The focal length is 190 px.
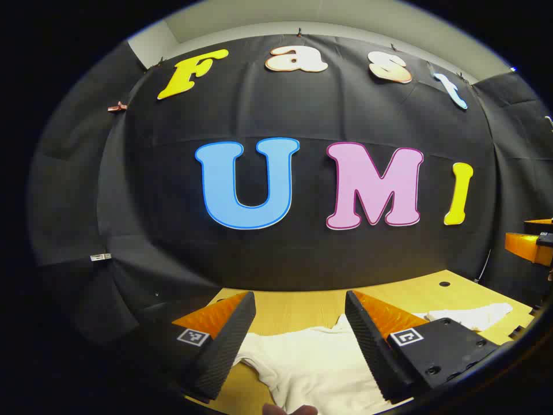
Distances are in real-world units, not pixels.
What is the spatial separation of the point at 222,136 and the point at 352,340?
0.78 m

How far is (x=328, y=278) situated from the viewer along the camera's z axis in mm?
631

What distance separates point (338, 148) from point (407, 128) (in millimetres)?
303

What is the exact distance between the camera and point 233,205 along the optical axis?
1.909 ft

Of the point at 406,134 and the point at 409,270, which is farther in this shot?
the point at 409,270

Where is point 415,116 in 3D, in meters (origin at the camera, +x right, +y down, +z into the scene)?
(0.509, -0.410, 0.473)

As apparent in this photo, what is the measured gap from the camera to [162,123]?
54.8 centimetres

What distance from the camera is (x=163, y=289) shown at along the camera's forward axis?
0.60 m

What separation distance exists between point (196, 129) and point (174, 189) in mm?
247

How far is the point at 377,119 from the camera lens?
495mm

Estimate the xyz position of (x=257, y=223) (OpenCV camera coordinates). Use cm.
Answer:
(-6.3, 5.7, 59.2)

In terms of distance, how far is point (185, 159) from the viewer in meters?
0.57

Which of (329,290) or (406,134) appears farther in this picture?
(329,290)

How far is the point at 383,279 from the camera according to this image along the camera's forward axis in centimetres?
61.1

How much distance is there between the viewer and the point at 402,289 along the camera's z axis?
558 mm

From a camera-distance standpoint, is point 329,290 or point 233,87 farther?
point 329,290

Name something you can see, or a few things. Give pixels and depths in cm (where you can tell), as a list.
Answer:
- wooden table [300, 312]: 52.6 cm
- white garment [312, 363]

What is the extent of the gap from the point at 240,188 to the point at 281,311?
0.48m
